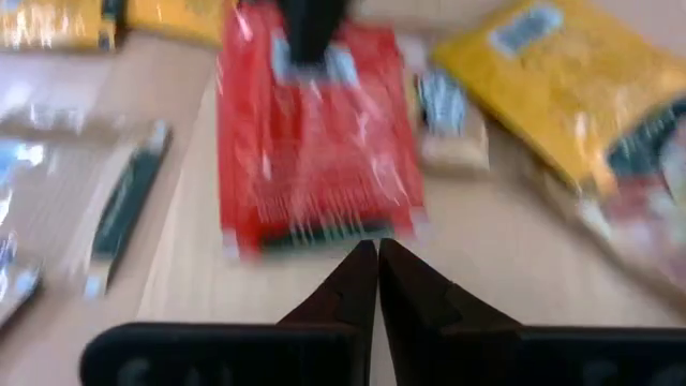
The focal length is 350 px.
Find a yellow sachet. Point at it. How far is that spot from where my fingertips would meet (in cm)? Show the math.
Where the fingertips would meet: at (378, 257), depth ≈ 11.0 cm
Yellow sachet: at (558, 69), depth ≈ 12.0 cm
Forward = object depth - fingertip depth = 12.0 - 11.0 = 1.0 cm
Right of the fingertips ≈ 6.4 cm
Down from the fingertips ≈ -6.4 cm
Distance = sqrt(forward^2 + right^2 + down^2) = sqrt(1.0^2 + 6.4^2 + (-6.4)^2) = 9.1 cm
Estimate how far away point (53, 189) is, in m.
0.127
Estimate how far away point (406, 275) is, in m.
0.080
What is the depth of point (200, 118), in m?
0.138
